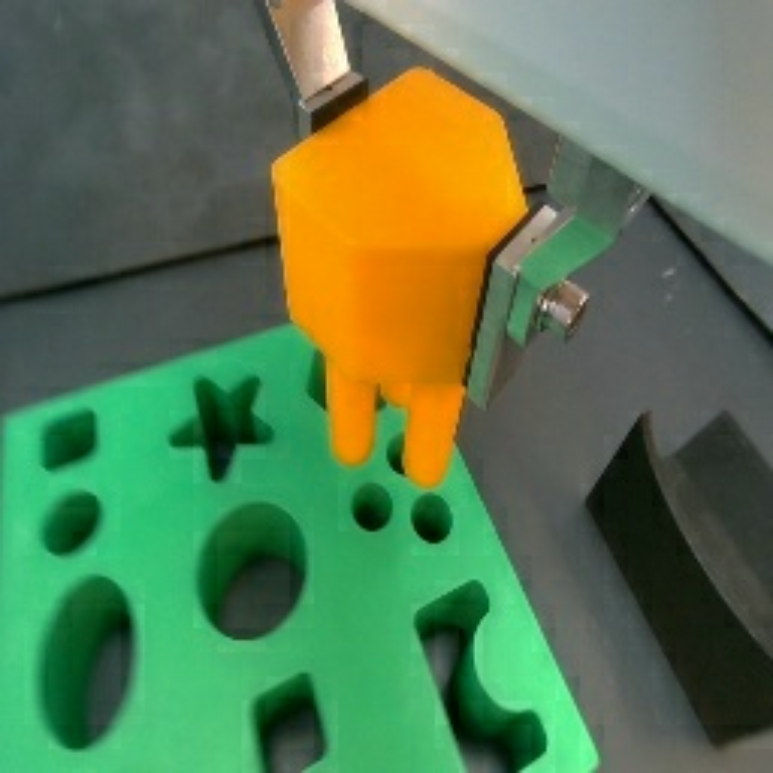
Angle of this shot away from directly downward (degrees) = 40 degrees
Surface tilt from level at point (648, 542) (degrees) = 90 degrees
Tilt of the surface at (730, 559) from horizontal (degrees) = 1 degree
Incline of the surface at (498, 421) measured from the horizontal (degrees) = 0 degrees
